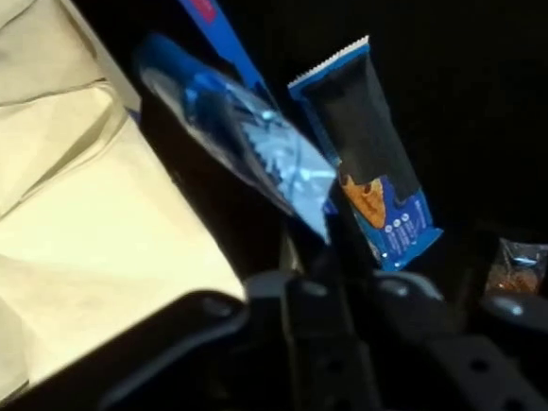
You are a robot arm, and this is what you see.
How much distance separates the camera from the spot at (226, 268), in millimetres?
~365 mm
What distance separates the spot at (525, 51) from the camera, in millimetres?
~423 mm
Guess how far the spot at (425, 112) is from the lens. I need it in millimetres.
~416 mm
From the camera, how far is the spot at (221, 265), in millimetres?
~364 mm
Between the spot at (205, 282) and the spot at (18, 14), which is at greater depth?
the spot at (205, 282)
